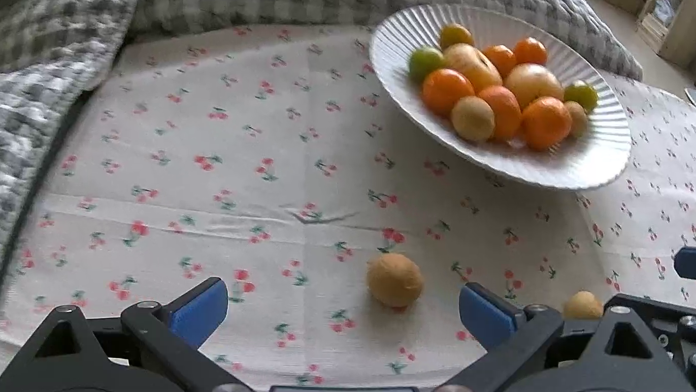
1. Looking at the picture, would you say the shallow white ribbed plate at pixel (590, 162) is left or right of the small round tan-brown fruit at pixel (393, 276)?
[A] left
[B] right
B
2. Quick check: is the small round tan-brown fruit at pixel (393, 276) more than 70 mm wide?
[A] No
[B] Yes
A
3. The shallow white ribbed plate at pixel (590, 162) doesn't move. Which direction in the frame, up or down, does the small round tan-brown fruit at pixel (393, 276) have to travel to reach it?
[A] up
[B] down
A
